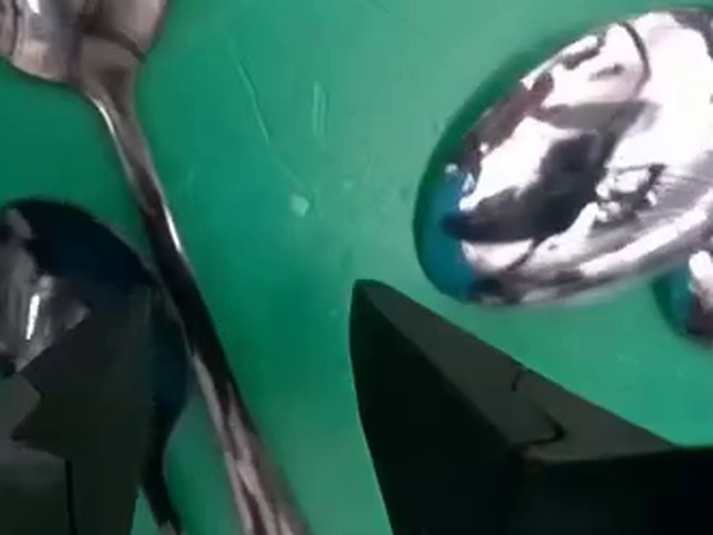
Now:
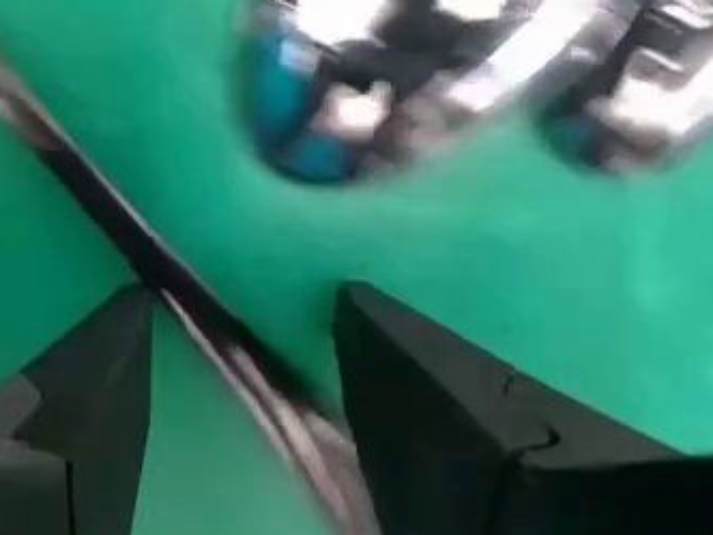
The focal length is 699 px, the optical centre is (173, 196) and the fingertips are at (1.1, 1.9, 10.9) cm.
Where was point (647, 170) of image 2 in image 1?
out of view
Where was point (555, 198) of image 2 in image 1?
[654, 349]
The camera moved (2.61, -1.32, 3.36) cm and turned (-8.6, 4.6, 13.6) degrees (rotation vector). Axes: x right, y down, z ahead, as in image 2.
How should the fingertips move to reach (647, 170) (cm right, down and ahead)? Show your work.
Match in image 1: out of view, so can't triangulate
Depth ≈ 11.0 cm
Right of the camera = (x - centre x) · depth / focal length = (647 - 173) · 11.0 / 699 = 7.5 cm
Down from the camera = (y - centre y) · depth / focal length = (170 - 196) · 11.0 / 699 = -0.4 cm
From the fingertips = (right, down, depth) - fingertips = (7.5, -0.4, 11.0) - (1.1, 1.9, 10.9) = (6.4, -2.3, 0.1) cm
If I closed now, would that point be between the fingertips? no
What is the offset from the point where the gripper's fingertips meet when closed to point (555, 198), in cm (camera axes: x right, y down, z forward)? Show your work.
Match in image 1: (654, 349)
Lens distortion: small
With the camera's turn undone = (654, 349) rotated by (8.6, -4.6, -13.6) degrees = (581, 135)
Shift in y = 135 - 198 = -63 px
Pixels from centre = 135 - 196 = -61 px
Depth = (focal length · move down - pixels from centre · move ahead) / shift = (699 · (-1.32) - (-61) · 3.36) / (-63) = (-922.68 - (-204.96)) / (-63) = -717.72 / (-63) = 11.4 cm
Right of the camera = (x - centre x) · depth / focal length = (555 - 173) · 11.4 / 699 = 6.2 cm
Down from the camera = (y - centre y) · depth / focal length = (198 - 196) · 11.4 / 699 = 0.0 cm
From the fingertips = (right, down, depth) - fingertips = (6.2, 0.0, 11.4) - (1.1, 1.9, 10.9) = (5.1, -1.9, 0.5) cm
If I closed now, would that point be between the fingertips? no
